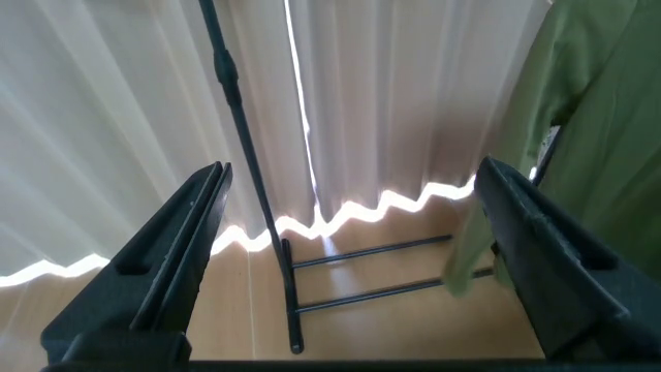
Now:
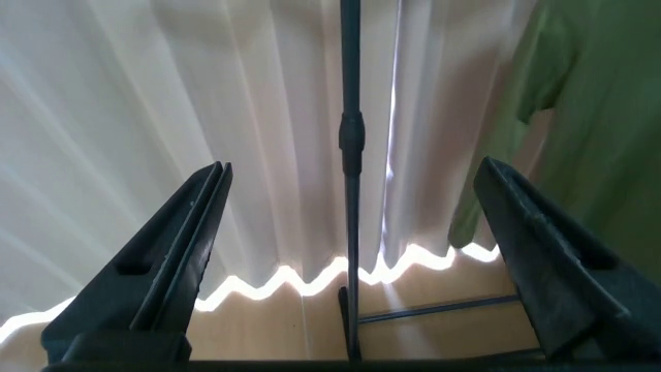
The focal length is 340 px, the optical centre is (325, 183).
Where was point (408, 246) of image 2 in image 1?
[344, 203]
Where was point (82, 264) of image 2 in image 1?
[39, 224]
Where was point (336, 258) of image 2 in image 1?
[280, 218]
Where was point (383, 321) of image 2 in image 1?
[318, 265]
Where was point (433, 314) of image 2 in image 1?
[363, 258]
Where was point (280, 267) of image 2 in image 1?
[228, 227]
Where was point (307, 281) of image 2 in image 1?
[252, 237]
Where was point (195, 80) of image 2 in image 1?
[118, 42]
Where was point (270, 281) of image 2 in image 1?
[219, 239]
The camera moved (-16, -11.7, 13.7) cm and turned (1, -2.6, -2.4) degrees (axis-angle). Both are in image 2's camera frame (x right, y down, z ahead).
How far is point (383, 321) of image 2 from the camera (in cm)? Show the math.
Match in image 1: (318, 265)
Lens distortion: small
With the camera's turn undone = (318, 265) rotated by (-1, 2.6, 2.4) degrees = (330, 271)
Parallax in x = 330 - 383 = -53 px
Pixels from centre = 330 - 325 = 5 px
Depth = (focal length · move right - pixels from centre · move ahead) / parallax = (340 · (-16) - 5 · 13.7) / (-53) = (-5440 - 68.5) / (-53) = -5508.5 / (-53) = 103.9 cm
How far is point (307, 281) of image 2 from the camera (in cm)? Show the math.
Match in image 1: (252, 237)
Lens distortion: small
With the camera's turn undone = (252, 237) rotated by (-1, 2.6, 2.4) degrees = (266, 240)
Parallax in x = 266 - 307 = -41 px
Pixels from centre = 266 - 325 = -59 px
Depth = (focal length · move right - pixels from centre · move ahead) / parallax = (340 · (-16) - (-59) · 13.7) / (-41) = (-5440 - (-808.3)) / (-41) = -4631.7 / (-41) = 113.0 cm
